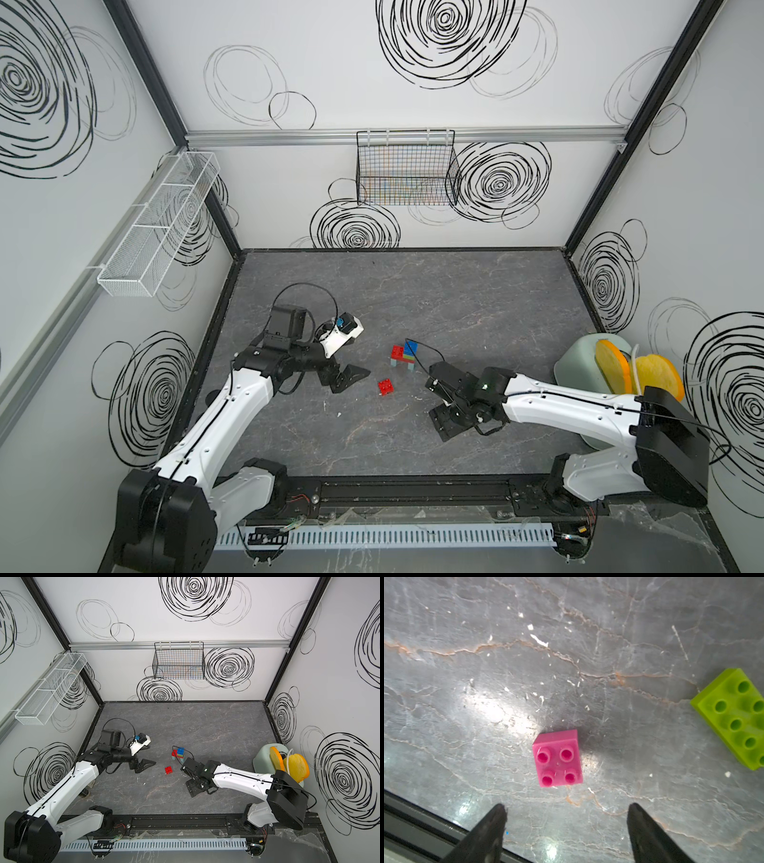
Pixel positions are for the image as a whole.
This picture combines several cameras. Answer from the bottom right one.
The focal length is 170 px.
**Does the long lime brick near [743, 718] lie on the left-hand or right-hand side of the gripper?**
right

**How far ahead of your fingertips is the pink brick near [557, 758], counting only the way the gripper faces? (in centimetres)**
2.9 cm

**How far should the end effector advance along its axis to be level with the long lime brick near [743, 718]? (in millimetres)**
35 mm

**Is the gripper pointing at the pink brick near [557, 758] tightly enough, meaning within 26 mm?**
yes

